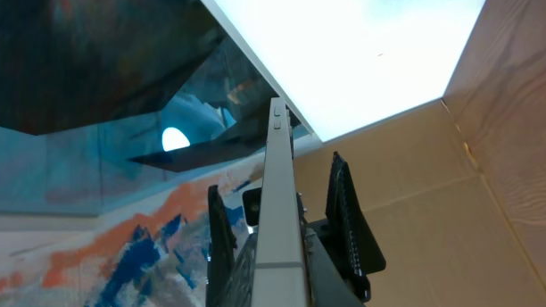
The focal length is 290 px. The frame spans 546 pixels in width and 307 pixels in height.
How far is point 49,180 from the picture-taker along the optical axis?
797mm

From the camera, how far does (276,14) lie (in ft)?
1.234

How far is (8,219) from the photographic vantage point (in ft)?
3.023

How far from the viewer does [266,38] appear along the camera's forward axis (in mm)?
416

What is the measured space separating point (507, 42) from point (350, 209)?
1.447ft

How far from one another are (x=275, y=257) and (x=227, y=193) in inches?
33.12

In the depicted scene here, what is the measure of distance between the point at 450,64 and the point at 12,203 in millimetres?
1236

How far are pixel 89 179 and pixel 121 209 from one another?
21.0 cm

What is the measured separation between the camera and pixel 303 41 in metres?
0.437

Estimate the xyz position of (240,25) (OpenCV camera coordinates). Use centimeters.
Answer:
(-4.3, -17.0, 38.3)

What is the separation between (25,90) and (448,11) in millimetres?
730

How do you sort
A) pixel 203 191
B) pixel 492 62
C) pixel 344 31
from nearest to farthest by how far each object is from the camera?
pixel 344 31 < pixel 492 62 < pixel 203 191

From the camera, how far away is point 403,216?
73.8 cm

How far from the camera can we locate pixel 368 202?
77.2 centimetres

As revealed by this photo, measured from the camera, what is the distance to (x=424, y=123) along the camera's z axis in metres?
0.775

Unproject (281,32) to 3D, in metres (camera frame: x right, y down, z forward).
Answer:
(0.012, -0.173, 0.411)

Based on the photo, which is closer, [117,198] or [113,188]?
[113,188]

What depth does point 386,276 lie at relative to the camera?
2.361 feet

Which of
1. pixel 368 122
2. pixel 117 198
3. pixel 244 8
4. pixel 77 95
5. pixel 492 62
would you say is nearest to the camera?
pixel 244 8

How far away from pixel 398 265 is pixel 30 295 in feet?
4.135

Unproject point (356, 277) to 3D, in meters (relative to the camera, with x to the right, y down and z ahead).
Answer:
(0.054, 0.081, 0.189)

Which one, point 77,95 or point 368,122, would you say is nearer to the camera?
point 77,95

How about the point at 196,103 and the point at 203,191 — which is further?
the point at 203,191
